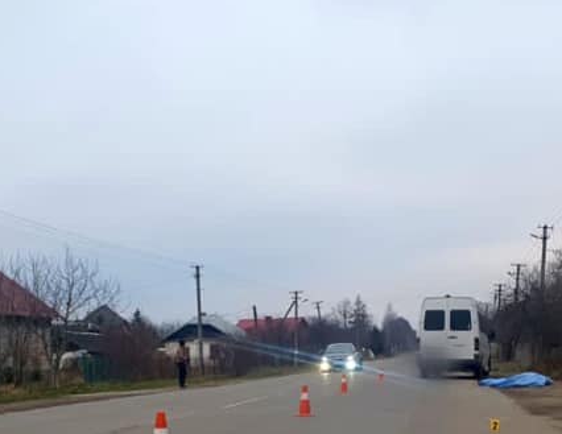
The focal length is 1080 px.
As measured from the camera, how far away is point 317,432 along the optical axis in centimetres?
1421

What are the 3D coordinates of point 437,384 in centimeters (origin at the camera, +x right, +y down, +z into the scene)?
(432, 464, 2957)

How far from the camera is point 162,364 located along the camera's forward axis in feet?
187

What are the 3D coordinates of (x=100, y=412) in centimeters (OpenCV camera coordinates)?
(-340, 371, 2081)

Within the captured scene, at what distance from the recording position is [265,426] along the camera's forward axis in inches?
604

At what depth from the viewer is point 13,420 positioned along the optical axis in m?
19.4

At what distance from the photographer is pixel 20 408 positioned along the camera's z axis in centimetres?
2489

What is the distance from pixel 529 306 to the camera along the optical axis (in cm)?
5780

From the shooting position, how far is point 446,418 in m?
16.0

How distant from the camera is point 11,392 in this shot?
33.1m

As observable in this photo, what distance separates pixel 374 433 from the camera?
1385cm

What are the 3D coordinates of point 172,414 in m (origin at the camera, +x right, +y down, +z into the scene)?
(-1.88, 3.45, 18.95)
